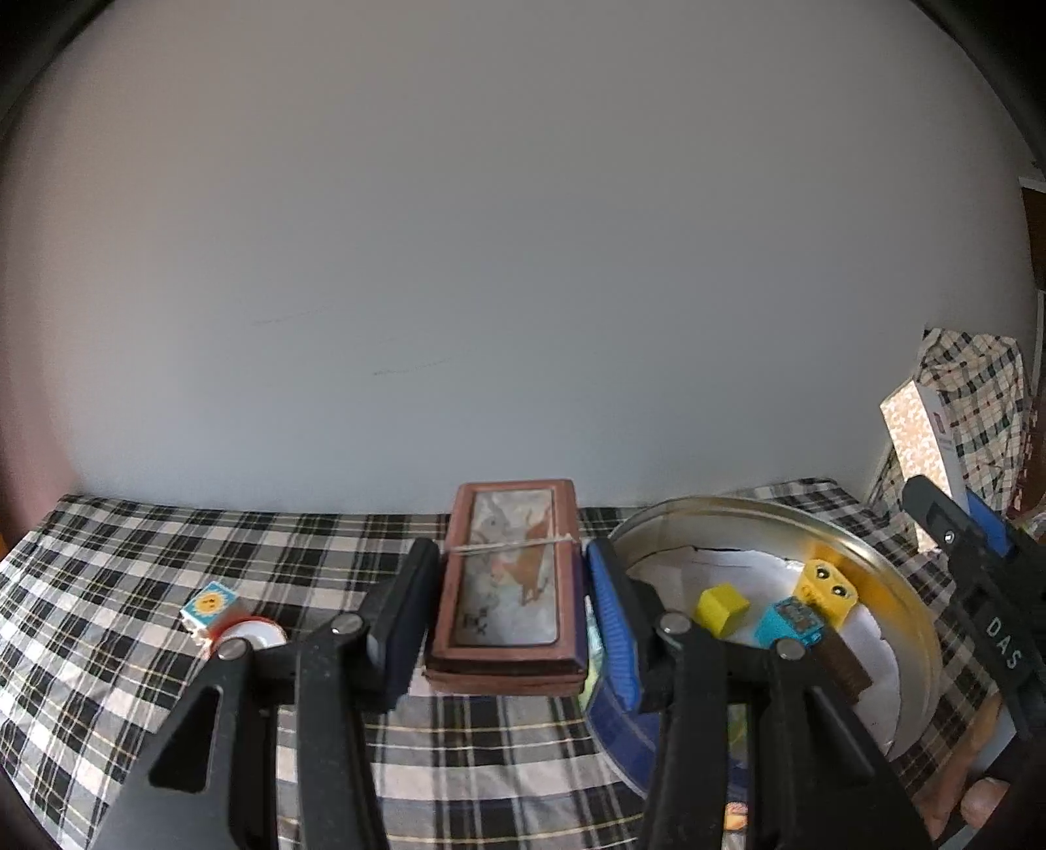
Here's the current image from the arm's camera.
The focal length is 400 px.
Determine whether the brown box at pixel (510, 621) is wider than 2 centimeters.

Yes.

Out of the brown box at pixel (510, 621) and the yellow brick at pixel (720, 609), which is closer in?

The brown box.

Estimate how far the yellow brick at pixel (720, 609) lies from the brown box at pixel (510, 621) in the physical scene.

Approximately 20.4 centimeters.

